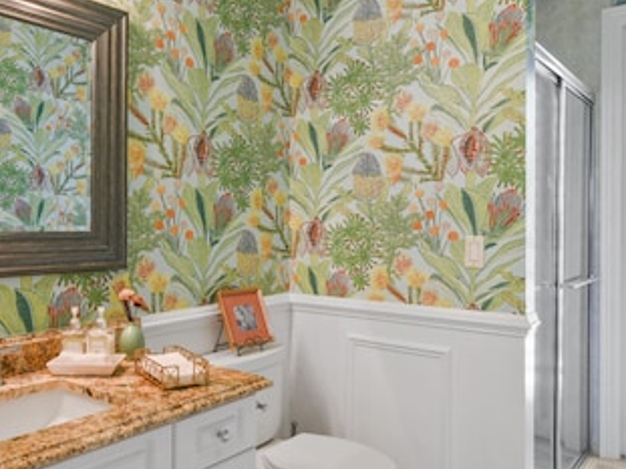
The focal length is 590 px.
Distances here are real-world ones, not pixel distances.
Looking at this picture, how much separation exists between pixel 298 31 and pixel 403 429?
1.79 m

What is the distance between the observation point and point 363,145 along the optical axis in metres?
2.51

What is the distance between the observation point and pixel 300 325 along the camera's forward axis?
2.68 metres

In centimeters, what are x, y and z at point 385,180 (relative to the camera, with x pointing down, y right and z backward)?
(-22, 29, -245)

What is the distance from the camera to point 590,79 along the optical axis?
3.43 m

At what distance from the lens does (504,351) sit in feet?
7.19

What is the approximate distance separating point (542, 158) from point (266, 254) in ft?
4.05

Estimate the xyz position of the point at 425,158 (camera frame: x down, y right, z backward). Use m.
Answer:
(-0.30, 0.43, -2.36)

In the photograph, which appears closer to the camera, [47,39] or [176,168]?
[47,39]

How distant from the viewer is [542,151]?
2.59 meters

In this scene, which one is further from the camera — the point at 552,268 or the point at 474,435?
the point at 552,268

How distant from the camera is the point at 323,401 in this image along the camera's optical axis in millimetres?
2620

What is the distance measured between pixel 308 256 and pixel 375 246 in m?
0.34

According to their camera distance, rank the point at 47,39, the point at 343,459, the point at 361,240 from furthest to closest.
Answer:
the point at 361,240
the point at 343,459
the point at 47,39

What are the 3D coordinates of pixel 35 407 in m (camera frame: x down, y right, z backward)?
(0.46, -0.74, -1.48)

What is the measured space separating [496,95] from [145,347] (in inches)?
59.9

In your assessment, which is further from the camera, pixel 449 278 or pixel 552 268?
pixel 552 268

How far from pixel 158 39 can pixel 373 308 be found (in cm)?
134

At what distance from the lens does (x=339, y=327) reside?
8.45 feet

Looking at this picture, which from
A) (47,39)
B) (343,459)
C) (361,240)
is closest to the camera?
(47,39)

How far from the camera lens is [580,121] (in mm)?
3318

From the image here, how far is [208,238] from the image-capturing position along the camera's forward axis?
227 centimetres

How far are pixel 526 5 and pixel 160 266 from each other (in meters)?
1.59
